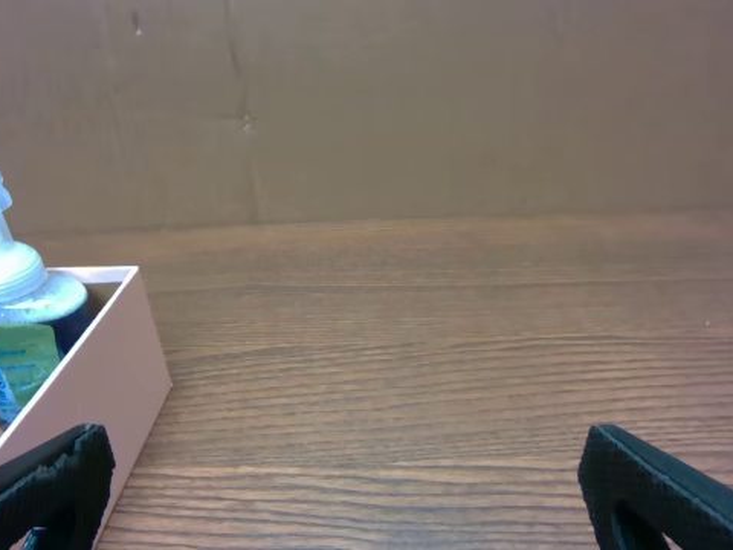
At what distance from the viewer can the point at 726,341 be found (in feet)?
1.329

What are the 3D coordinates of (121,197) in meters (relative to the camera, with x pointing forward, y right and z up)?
(0.598, -0.305, 0.096)

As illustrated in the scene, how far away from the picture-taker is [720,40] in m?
0.533

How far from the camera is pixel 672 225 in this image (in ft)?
1.942

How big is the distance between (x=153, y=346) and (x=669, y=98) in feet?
1.924

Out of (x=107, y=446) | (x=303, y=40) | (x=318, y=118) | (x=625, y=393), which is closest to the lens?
(x=107, y=446)

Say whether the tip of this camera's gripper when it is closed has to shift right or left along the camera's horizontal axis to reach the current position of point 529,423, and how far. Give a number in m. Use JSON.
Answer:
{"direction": "right", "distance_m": 0.113}

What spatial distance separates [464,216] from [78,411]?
491 millimetres

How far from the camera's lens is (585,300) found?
1.511 feet

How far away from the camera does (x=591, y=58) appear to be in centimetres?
53.8

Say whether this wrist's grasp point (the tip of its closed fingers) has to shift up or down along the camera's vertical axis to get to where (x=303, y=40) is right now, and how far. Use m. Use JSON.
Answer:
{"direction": "up", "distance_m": 0.282}

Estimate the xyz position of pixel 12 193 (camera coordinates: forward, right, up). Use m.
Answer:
(0.588, -0.441, 0.102)

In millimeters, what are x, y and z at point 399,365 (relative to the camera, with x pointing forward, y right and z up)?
(386, 25, -70)

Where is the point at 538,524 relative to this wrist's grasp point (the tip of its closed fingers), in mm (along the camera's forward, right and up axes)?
(177, 98, -100)

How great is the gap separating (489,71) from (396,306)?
282 millimetres

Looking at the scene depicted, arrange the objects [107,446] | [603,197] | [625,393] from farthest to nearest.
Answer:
[603,197]
[625,393]
[107,446]

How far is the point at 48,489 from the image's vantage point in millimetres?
73

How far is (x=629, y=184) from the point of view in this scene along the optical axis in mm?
613

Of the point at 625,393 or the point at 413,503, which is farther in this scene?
the point at 625,393

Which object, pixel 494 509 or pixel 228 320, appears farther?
pixel 228 320

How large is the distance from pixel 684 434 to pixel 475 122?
37.5 centimetres

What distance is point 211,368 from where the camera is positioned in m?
0.385

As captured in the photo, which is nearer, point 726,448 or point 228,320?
point 726,448

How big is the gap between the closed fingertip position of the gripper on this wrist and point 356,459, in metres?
0.230

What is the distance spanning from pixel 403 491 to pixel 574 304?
252 mm

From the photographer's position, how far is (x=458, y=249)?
551 millimetres

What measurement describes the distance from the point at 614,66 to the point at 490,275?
269mm
